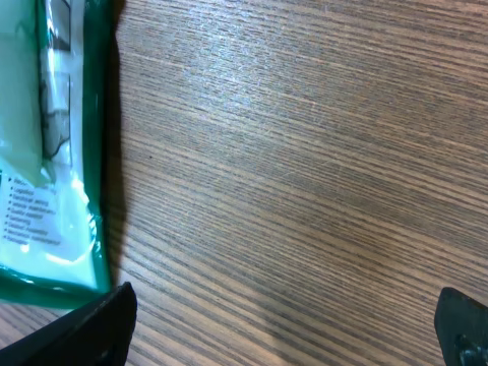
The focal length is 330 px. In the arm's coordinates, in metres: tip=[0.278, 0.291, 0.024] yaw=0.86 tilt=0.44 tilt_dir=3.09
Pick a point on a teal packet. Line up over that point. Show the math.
Teal packet: pixel (35, 250)
Going straight down, the gripper lands at: (310, 264)
Offset right in the image ≈ -0.135 m
Offset up in the image ≈ -0.004 m
Image right, in the arm's axes = (cos(yaw), sin(yaw)) = (cos(0.86), sin(0.86)) = (0.652, 0.758)
Image up, in the arm's axes = (-sin(yaw), cos(yaw)) = (-0.758, 0.652)
Move = offset right × image right + offset up × image up = -0.135 × (0.652, 0.758) + (-0.004) × (-0.758, 0.652) = (-0.085, -0.105) m
Goal = tip + move = (0.278, 0.291) + (-0.085, -0.105) = (0.193, 0.186) m
Distance to move = √((-0.085)² + (-0.105)²) = 0.135 m
Lined up before the move (within 0.02 m)? 0.135 ≥ 0.02, so no
